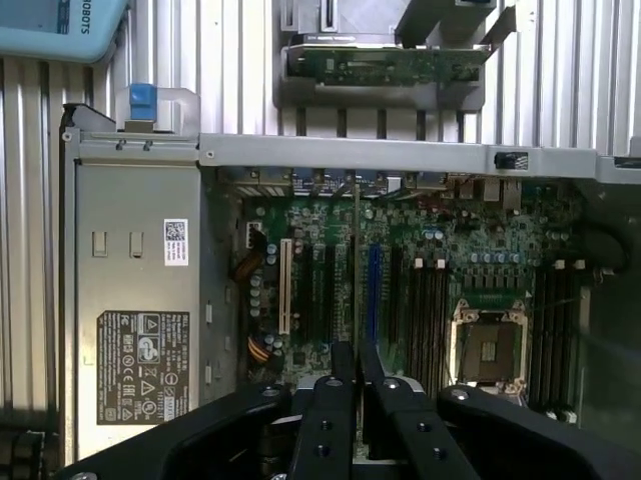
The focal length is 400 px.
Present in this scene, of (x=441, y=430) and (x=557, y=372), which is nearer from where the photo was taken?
(x=441, y=430)

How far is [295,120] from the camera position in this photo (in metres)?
0.383

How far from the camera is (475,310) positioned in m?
0.374

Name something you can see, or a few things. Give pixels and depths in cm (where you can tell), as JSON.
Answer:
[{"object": "ram", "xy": [357, 260]}, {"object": "black sockets", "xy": [425, 316], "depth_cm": 37.3}]

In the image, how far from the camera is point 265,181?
0.850ft

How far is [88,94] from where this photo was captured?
369 millimetres

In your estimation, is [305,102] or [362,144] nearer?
[362,144]

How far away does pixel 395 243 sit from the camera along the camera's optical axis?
1.216 ft

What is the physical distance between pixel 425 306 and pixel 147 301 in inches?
9.91

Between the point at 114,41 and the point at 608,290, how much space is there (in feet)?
1.649

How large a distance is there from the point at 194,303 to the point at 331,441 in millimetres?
156

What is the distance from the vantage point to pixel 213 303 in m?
0.254

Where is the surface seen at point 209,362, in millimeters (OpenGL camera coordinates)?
(-69, -75, -248)

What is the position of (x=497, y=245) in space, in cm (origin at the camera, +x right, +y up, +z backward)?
(17.0, -0.1, -37.6)

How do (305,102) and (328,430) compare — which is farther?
(305,102)

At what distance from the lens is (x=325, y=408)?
9.5 cm

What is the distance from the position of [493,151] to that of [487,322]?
0.212m

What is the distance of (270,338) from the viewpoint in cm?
36.1
